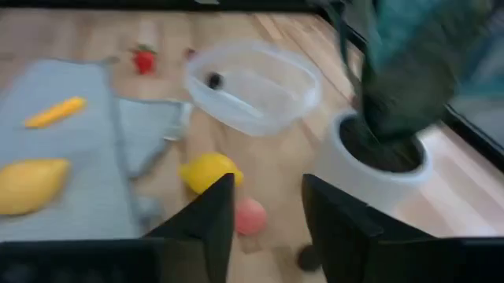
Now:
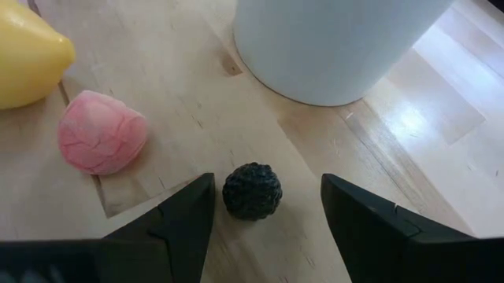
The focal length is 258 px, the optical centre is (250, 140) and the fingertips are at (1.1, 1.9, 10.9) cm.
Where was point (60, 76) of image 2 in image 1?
[237, 185]
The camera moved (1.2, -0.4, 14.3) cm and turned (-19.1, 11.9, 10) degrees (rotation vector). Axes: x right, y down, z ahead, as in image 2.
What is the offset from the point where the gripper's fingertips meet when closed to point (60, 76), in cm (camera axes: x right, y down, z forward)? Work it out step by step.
Same point in image 1: (237, 185)
Lens distortion: small
Without the rotation = (237, 185) rotated by (19.1, -11.9, -10) degrees = (183, 105)
Parallax in x = 183 - 60 = 123 px
Pixels from centre = 183 - 250 = -67 px
Depth = (focal length * move right - pixels from centre * move ahead) / parallax = (258 * 1.2 - (-67) * 14.3) / 123 = (309.6 - (-958.1)) / 123 = 1267.7 / 123 = 10.3 cm
Right of the camera = (x - centre x) * depth / focal length = (60 - 250) * 10.3 / 258 = -7.6 cm
Down from the camera = (y - centre y) * depth / focal length = (76 - 140) * 10.3 / 258 = -2.6 cm
Offset = (right, down, depth) - fingertips = (-7.6, -2.6, 10.3) - (1.1, 1.9, 10.9) = (-8.7, -4.5, -0.6) cm
Would closing now pinch that exact spot? no
